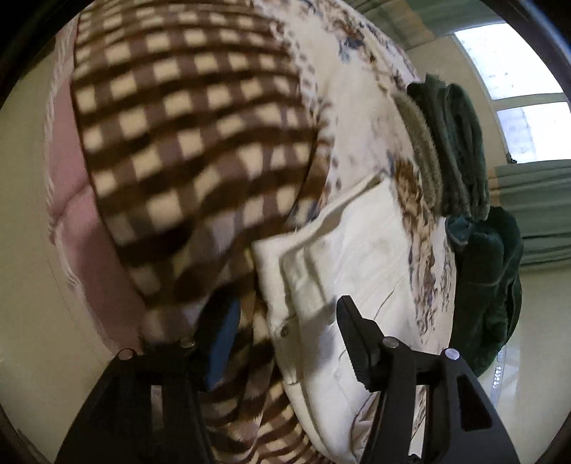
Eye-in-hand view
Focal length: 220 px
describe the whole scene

A floral-patterned cloth covers a surface like a bed, with a brown and cream checked cloth bunched along its near side. A crumpled cream cloth lies in the middle, with a stack of folded dark cloths and a dark green cloth farther back. Black gripper fingers reach in from the bottom edge.

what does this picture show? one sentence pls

A wrist or gripper camera view of a crumpled cream cloth lying on floral and brown checked fabric, with folded dark cloths nearby and black gripper fingers at the bottom.

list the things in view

checked cloth, floral cloth, cream cloth, folded dark cloths, green cloth, black gripper fingers

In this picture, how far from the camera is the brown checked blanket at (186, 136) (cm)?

That's 10.8 cm.

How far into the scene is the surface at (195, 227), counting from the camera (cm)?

Its depth is about 11.1 cm.

